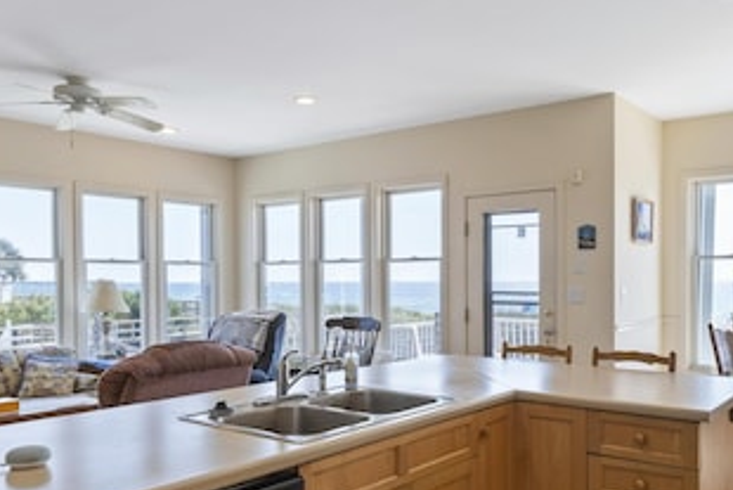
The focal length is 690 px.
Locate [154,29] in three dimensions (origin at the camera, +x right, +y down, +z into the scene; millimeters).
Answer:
(-1178, -1182, 3883)

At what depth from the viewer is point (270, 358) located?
6.14 m

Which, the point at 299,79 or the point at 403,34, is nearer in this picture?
the point at 403,34

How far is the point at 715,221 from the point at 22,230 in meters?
5.98

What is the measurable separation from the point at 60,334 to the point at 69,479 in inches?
198

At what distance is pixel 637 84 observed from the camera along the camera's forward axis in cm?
499

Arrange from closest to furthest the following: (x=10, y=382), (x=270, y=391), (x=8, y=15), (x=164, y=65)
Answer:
(x=270, y=391) < (x=8, y=15) < (x=164, y=65) < (x=10, y=382)

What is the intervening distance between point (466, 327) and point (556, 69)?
2.30 meters

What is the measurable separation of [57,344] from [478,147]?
4061 mm

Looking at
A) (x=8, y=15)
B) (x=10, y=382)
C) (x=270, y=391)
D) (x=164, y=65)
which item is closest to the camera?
(x=270, y=391)

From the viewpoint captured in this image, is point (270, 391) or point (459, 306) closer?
point (270, 391)

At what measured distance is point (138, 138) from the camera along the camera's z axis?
6695 mm

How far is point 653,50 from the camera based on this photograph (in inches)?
169

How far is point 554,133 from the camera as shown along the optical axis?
5.50 m

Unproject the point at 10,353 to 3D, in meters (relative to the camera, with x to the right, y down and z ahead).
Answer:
(-2.86, 0.88, 5.44)

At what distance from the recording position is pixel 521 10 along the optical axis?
366 centimetres

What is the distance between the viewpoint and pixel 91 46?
412cm

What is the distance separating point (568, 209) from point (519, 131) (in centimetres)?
80

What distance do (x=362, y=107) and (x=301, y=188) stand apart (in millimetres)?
1714

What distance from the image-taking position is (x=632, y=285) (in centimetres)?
545

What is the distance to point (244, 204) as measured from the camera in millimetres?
7697

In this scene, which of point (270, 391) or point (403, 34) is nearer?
point (270, 391)

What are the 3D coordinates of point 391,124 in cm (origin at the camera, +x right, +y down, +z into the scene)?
(22, -107, 629)
